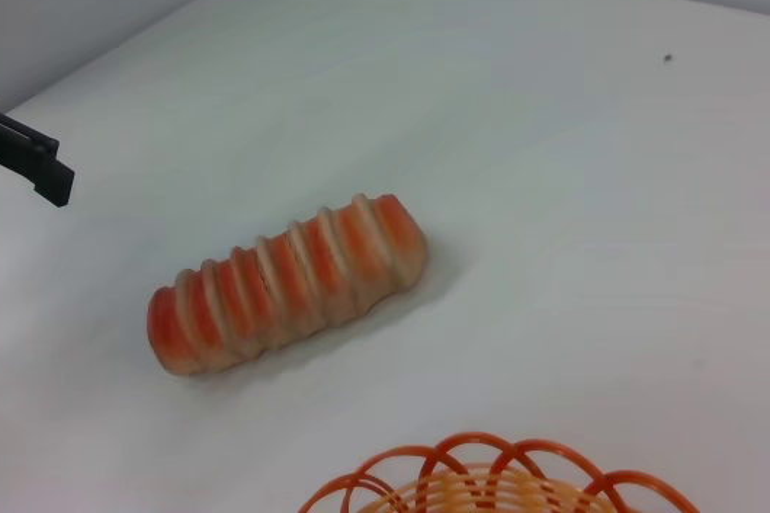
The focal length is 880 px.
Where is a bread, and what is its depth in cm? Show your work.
Location: (292, 279)
Edge pixels: (152, 346), (418, 230)
Span in pixels = √((418 - 152)² + (346 - 230)²) = 290 px
True span ≈ 14.1 cm
Depth = focal length × true span / span in pixels = 880 × 14.1 / 290 = 42.8 cm
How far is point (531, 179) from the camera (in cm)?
46.4
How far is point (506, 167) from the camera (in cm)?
48.0
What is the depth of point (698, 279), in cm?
36.8
